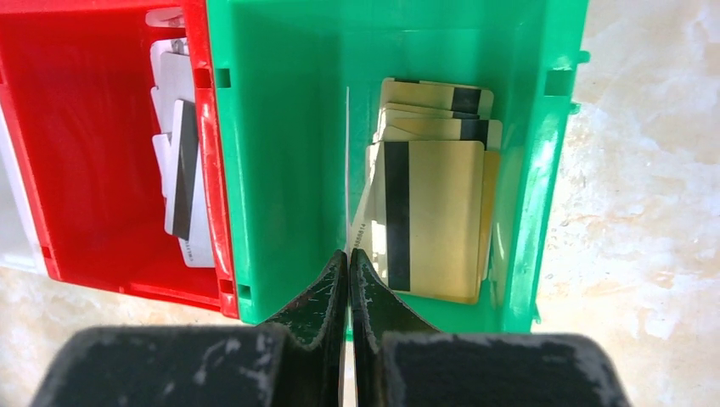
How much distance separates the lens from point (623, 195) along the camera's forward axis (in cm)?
17.9

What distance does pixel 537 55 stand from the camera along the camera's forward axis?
10.9 cm

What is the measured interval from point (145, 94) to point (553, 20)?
224 millimetres

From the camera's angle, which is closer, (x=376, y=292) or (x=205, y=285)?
(x=376, y=292)

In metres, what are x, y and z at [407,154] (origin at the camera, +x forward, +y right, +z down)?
(0.186, 0.024, -0.026)

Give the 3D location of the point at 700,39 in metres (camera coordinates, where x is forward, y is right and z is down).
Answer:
(0.153, 0.143, -0.070)

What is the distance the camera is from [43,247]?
0.635ft

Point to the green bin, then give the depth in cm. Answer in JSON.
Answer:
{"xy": [280, 170], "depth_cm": 16.8}

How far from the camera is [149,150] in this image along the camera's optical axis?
234 millimetres

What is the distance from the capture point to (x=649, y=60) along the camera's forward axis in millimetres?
160

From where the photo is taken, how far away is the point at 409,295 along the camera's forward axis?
0.694 ft

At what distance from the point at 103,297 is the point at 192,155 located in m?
0.20

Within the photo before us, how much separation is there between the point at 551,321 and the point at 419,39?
0.17 m

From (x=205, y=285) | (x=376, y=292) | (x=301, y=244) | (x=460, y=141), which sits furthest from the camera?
(x=205, y=285)

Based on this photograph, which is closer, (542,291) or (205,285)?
(542,291)

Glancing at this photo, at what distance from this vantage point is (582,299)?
199mm

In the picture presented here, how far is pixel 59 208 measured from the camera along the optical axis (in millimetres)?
193

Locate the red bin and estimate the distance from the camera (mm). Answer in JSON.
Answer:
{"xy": [85, 212], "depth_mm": 205}

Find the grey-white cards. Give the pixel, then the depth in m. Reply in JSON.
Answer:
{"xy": [182, 170], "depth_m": 0.217}
